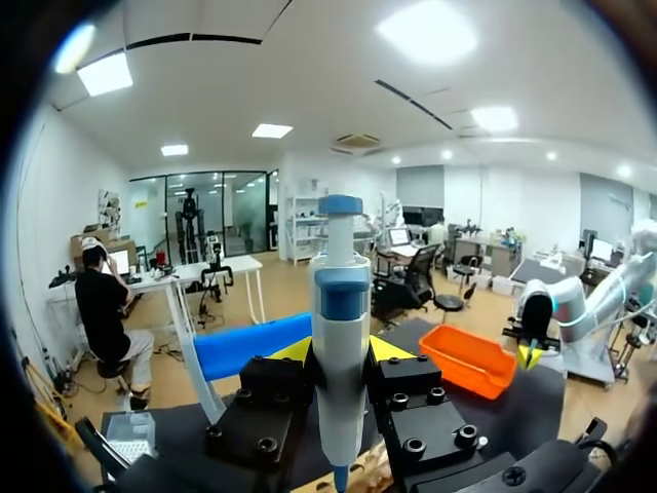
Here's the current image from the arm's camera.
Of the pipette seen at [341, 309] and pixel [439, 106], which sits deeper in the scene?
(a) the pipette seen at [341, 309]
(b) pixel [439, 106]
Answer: (b) pixel [439, 106]
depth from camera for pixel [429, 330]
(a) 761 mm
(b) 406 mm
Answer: (a) 761 mm
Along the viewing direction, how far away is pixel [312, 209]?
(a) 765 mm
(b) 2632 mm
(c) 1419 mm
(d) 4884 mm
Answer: (d) 4884 mm
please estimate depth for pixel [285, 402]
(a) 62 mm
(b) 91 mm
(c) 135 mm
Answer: (a) 62 mm
